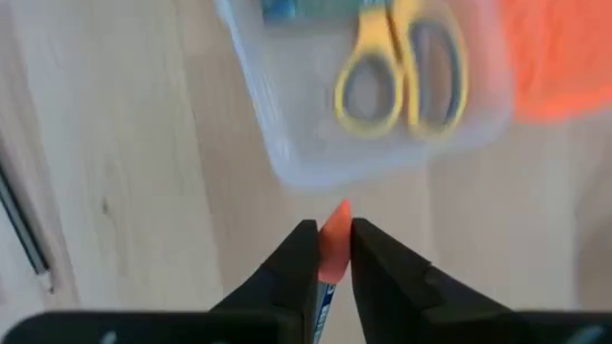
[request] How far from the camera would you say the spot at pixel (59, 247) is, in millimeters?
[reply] 224 mm.
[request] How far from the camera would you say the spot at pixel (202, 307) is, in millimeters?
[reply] 234 mm.
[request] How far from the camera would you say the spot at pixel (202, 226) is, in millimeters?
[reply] 228 mm.
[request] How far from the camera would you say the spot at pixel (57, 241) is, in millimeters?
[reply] 223 mm.
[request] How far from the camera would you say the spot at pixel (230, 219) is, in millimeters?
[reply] 228 mm.
